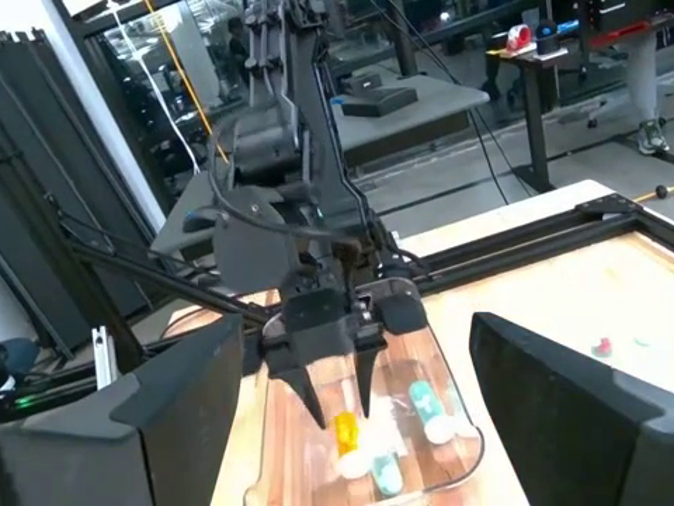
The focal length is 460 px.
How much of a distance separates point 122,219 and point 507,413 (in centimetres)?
341.9

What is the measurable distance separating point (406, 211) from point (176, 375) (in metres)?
2.77

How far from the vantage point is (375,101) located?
3.404 feet

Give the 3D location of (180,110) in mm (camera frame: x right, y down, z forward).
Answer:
(-1240, -1124, 3520)

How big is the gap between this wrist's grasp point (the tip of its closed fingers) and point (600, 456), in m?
0.06

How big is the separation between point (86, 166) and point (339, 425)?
3.10m

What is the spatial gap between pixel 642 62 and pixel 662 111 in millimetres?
528

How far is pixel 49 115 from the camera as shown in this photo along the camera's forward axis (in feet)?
9.14

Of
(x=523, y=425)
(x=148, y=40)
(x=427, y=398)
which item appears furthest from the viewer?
(x=148, y=40)

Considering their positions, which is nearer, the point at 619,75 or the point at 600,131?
the point at 600,131

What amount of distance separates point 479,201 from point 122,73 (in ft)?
9.15

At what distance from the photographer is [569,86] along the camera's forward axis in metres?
3.39

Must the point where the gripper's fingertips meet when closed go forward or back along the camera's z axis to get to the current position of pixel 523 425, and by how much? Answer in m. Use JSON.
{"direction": "back", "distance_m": 0.025}

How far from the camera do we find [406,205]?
112.30 inches

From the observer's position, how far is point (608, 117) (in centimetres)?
314.1

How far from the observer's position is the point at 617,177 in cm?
241.0

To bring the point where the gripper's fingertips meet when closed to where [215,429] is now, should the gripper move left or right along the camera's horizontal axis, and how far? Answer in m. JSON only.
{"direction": "left", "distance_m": 0.029}

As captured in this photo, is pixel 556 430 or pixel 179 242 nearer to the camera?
pixel 556 430

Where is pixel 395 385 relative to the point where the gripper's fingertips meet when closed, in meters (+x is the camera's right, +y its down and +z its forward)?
(0.057, 0.128, 0.392)

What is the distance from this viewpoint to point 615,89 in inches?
134.02

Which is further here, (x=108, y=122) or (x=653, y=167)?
(x=108, y=122)

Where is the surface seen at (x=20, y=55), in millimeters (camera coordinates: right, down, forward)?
(-1956, -1216, 2688)

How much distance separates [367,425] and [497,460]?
0.423 feet

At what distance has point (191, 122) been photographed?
355.0 cm

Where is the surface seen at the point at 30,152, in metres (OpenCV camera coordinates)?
(-1.853, -0.605, 2.637)

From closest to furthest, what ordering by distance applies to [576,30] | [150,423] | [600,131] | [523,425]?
[150,423] → [523,425] → [576,30] → [600,131]

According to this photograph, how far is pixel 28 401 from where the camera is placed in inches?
26.98
